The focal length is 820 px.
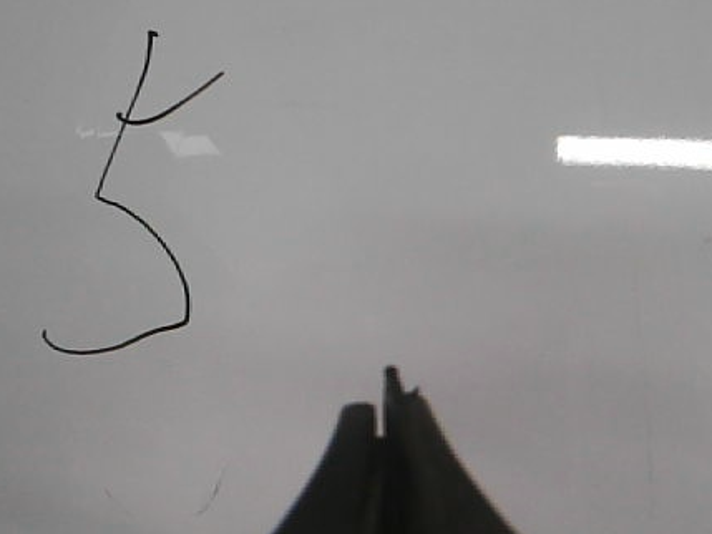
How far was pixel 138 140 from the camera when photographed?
16.05 inches

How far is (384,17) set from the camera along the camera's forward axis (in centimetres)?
36.4

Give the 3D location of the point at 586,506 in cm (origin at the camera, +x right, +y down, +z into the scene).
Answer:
(9.9, 10.3, 35.6)

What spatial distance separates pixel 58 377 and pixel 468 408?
0.22 metres

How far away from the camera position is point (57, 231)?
1.400 ft

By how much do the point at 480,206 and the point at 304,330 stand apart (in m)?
0.10

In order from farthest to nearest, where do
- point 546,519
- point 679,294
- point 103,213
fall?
point 103,213
point 546,519
point 679,294

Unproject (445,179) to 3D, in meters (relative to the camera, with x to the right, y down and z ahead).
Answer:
(0.040, -0.039, 0.362)

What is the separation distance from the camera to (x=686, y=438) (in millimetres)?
340

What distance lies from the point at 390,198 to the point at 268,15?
0.10 metres

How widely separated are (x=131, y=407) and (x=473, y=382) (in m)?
0.18

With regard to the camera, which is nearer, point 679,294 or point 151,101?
point 679,294

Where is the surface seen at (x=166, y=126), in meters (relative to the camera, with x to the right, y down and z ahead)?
(-0.093, -0.069, 0.402)

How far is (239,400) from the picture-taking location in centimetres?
40.3

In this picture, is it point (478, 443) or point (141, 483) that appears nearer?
point (478, 443)

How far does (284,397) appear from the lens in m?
0.40

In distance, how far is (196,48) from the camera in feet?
1.29

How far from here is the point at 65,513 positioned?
44.0 cm

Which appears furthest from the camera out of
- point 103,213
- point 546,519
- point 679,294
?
point 103,213

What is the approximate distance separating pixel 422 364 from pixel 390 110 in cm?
11.6

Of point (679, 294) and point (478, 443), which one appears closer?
point (679, 294)

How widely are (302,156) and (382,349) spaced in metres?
0.10

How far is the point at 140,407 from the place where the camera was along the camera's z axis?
421 mm
